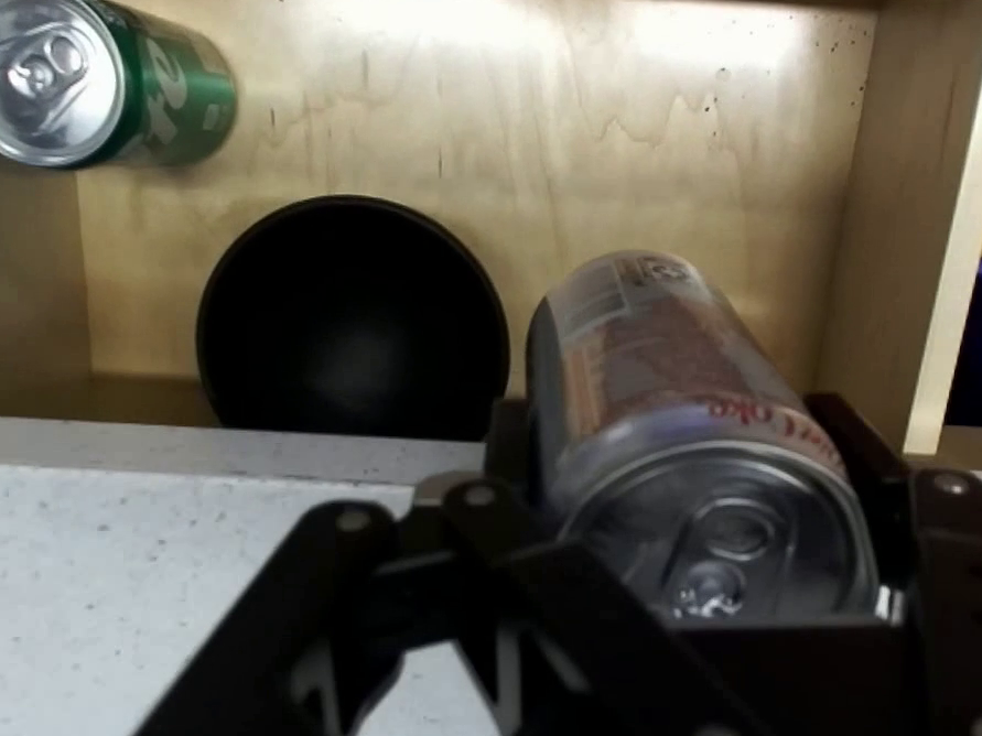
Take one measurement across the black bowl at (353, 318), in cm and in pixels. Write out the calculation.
Real span ≈ 11.8 cm
Edge pixels: (200, 306), (506, 324)
Apparent span = √((506 − 200)² + (324 − 306)²) = 307 px
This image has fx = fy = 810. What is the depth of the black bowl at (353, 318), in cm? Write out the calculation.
Depth = focal length × real span ÷ apparent span = 810 × 11.8 ÷ 307 = 31.1 cm
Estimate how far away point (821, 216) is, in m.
0.36
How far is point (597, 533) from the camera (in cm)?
13.0
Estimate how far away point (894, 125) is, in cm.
31.6
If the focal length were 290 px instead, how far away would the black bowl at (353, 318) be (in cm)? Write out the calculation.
Depth = focal length × real span ÷ apparent span = 290 × 11.8 ÷ 307 = 11.1 cm
